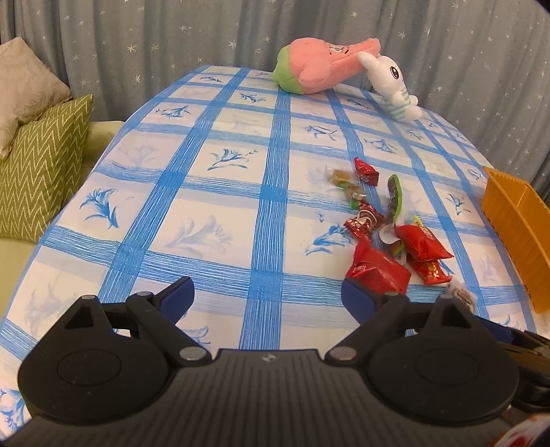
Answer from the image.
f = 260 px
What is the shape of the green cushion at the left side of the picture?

The green cushion is roughly rectangular.

Is distance camera to the pink plush seen at <320, 69> smaller than 12 inches?

No.

Check whether the red packet seen at <376, 272> lies at a greater depth than the surface at <193, 17>.

No.

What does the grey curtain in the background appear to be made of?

Woven fabric

What depth does the camera see the spot seen at <392, 86> at?

17.2 inches.

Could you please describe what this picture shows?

A black robotic gripper is positioned over a bed or similar surface covered with a white and blue striped cloth, on which small, mostly red wrapped items and plush toys lie, with cushions to the left and grey curtains behind.

